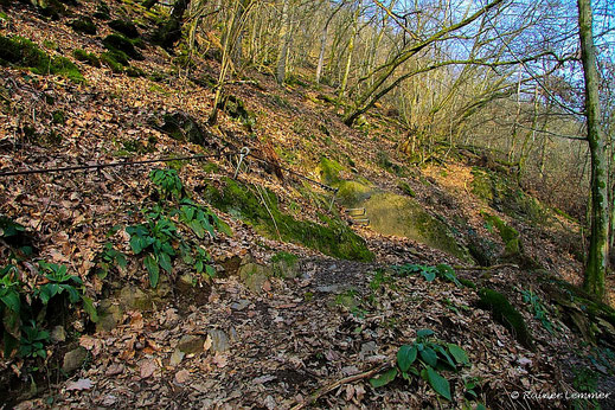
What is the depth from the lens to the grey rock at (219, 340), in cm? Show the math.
Opposite edges: (219, 329), (219, 352)
True span across the view ~ 22.0 cm
Apparent span = 352 - 329 = 23 px
Focal length ~ 310 px
Depth = focal length * true span / apparent span = 310 * 22.0 / 23 = 296.5 cm
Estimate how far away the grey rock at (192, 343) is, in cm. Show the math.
Opposite edges: (176, 345), (204, 344)
True span across the view ~ 25.5 cm
Apparent span = sqrt((204 - 176)**2 + (345 - 344)**2) = 28 px
Depth = focal length * true span / apparent span = 310 * 25.5 / 28 = 282.3 cm
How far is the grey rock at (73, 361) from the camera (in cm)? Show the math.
Opposite edges: (61, 365), (87, 352)
True span across the view ~ 23.3 cm
Apparent span = sqrt((87 - 61)**2 + (365 - 352)**2) = 29 px
Depth = focal length * true span / apparent span = 310 * 23.3 / 29 = 249.1 cm
